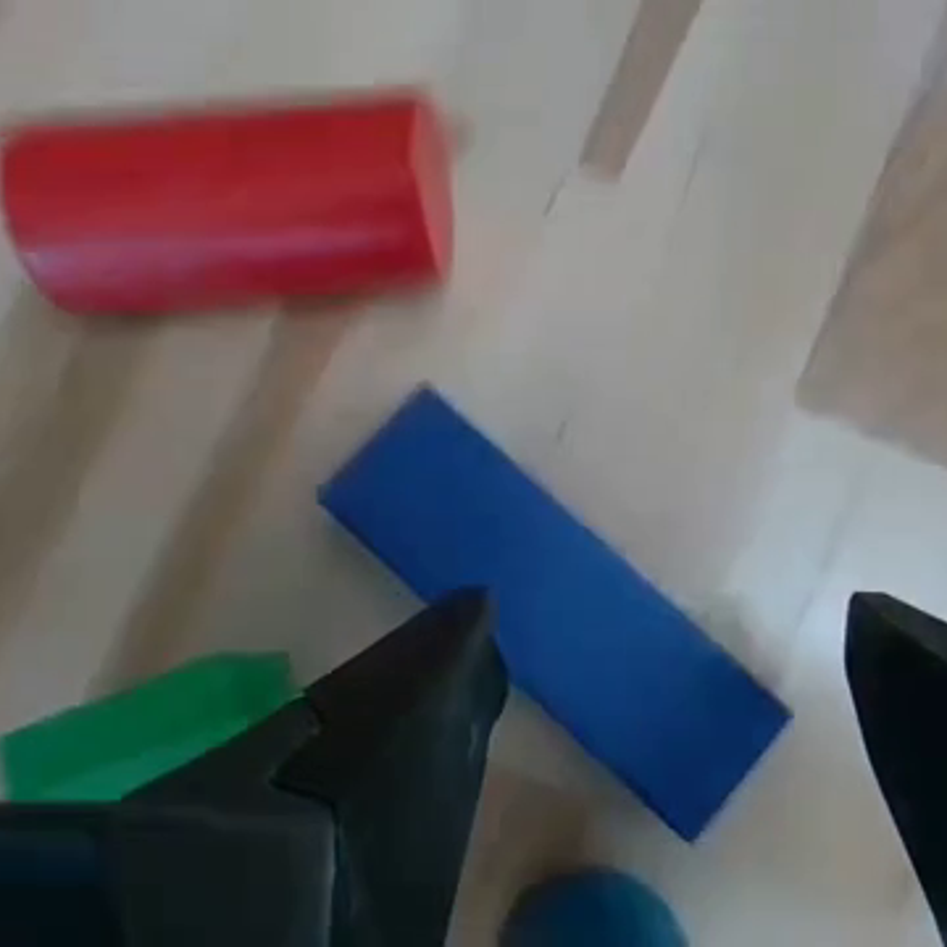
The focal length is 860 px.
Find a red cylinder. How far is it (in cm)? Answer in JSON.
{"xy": [259, 201], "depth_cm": 12.4}
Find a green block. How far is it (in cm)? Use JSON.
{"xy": [96, 751], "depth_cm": 10.6}
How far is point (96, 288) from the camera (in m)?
0.13
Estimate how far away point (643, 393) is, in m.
0.15
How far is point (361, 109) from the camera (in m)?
0.13
